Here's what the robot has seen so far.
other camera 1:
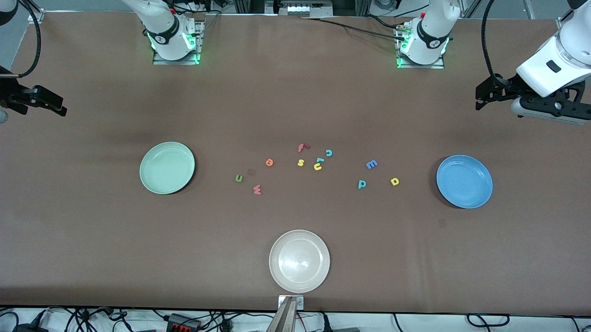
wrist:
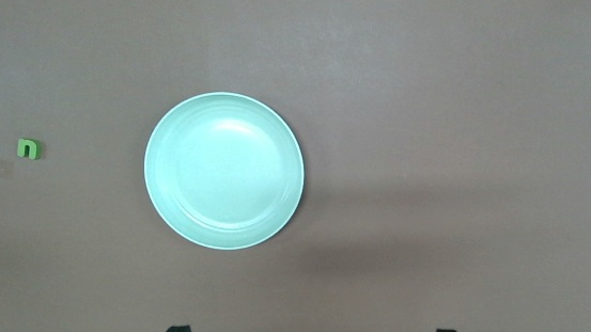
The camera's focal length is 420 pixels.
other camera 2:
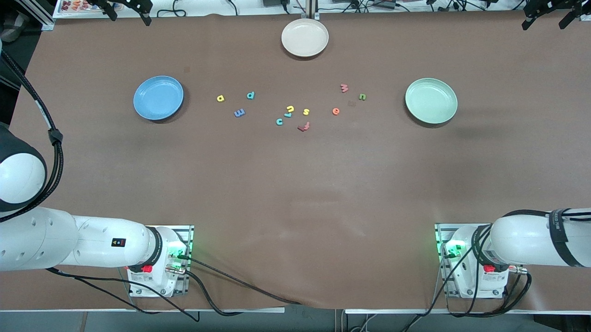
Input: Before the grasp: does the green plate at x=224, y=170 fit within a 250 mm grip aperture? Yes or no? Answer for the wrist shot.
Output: Yes.
